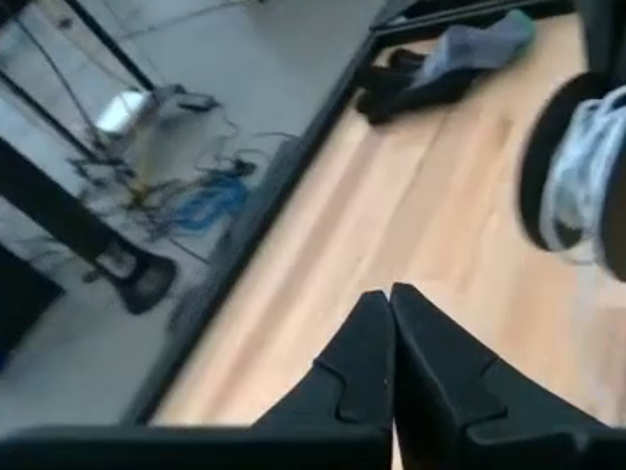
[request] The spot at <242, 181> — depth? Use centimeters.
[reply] 220.0
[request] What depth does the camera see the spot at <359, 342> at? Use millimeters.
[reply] 81
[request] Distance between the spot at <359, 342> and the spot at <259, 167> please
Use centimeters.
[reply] 214.4
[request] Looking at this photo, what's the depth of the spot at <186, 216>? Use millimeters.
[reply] 2271
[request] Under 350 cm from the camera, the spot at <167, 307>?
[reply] Yes
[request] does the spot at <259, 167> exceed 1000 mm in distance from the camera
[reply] Yes
